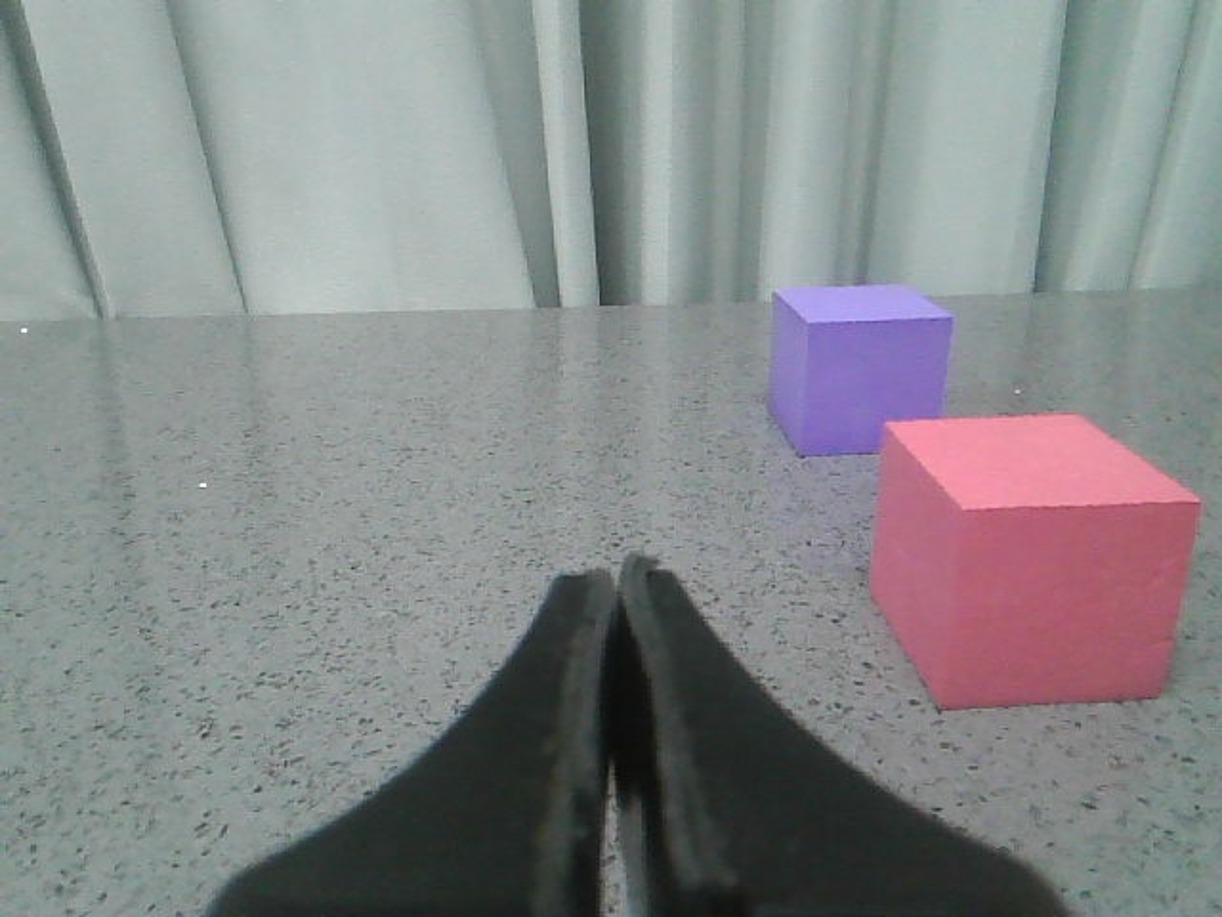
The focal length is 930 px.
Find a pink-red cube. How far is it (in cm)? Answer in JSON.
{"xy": [1033, 543], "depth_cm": 23.0}
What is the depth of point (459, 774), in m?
0.07
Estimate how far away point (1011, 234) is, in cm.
65.4
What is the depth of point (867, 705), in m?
0.25
